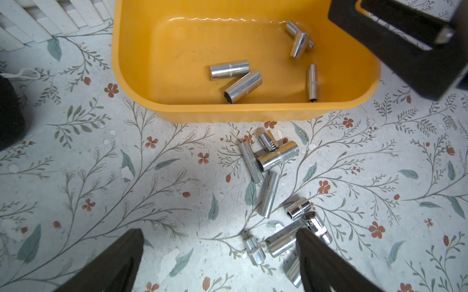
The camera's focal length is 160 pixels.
To make more packing room between the gripper and the metal socket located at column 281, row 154, which direction should the metal socket be pushed, as seen from the camera, right or left? Right.
Answer true or false: in the wrist camera view, the gripper is to the right of the metal socket. False.
